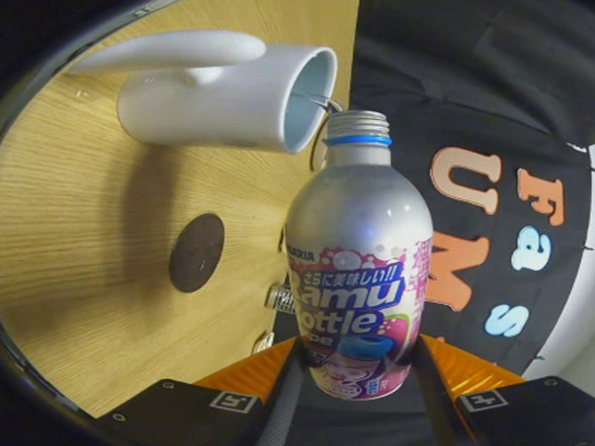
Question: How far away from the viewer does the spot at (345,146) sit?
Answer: 10.1 centimeters

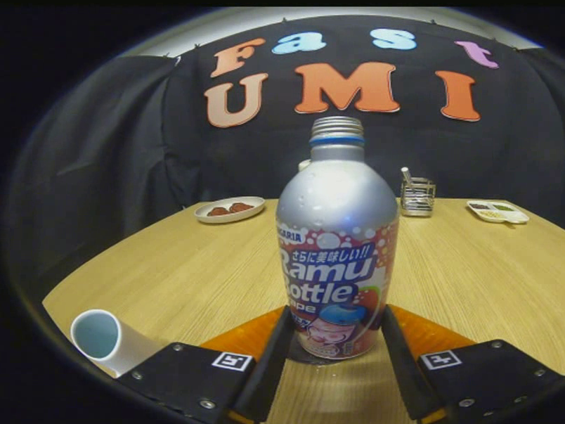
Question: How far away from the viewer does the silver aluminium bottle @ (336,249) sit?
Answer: 9.6 centimeters

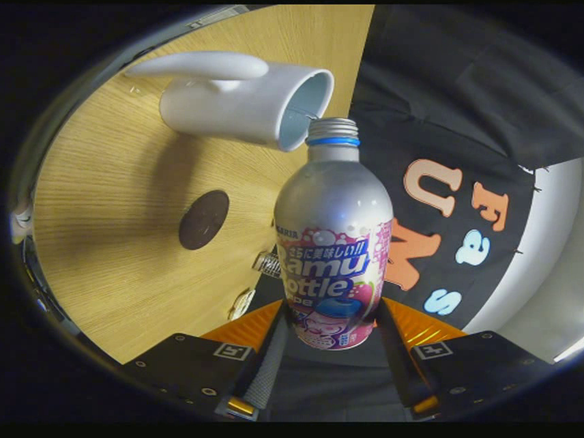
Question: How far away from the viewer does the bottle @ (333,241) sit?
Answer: 9.4 centimeters

